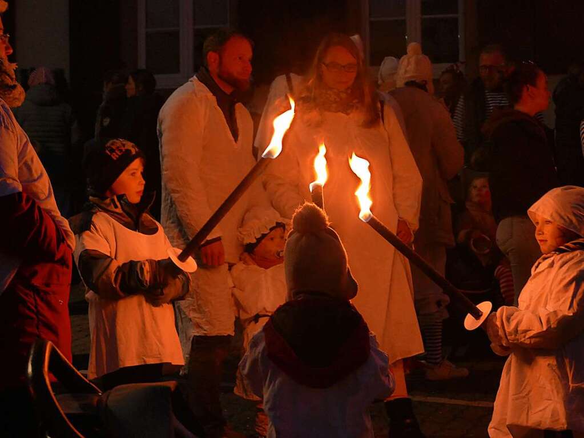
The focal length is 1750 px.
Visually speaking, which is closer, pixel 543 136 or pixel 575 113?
pixel 543 136

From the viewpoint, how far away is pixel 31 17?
25.2 metres

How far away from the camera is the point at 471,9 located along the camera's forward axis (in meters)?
23.1

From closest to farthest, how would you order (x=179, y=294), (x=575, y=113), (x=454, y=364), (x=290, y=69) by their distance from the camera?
(x=179, y=294) < (x=454, y=364) < (x=575, y=113) < (x=290, y=69)

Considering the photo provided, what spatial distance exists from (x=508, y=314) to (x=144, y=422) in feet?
10.6

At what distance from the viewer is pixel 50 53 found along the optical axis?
991 inches

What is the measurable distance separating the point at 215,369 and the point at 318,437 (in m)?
3.36

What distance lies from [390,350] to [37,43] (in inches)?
638

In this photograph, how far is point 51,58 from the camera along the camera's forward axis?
2513 cm

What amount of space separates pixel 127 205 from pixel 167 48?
671 inches

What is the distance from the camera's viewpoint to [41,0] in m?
25.2

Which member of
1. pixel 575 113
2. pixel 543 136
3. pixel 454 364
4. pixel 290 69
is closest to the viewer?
pixel 543 136

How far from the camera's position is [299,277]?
6.75 m

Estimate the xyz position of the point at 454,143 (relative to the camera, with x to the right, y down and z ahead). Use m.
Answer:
(1.16, -0.54, 12.50)

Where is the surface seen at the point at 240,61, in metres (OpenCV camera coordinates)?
(-0.30, -0.92, 10.21)

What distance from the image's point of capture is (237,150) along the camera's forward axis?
10.3 m

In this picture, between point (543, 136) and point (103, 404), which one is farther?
point (543, 136)

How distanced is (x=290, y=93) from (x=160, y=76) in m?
15.9

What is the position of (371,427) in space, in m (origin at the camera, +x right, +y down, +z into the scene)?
(0.31, 0.81, 6.83)

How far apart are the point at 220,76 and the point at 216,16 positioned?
15455 millimetres

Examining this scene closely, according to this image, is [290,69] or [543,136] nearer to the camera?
[543,136]

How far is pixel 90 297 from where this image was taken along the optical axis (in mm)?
8829

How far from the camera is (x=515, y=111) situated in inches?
438
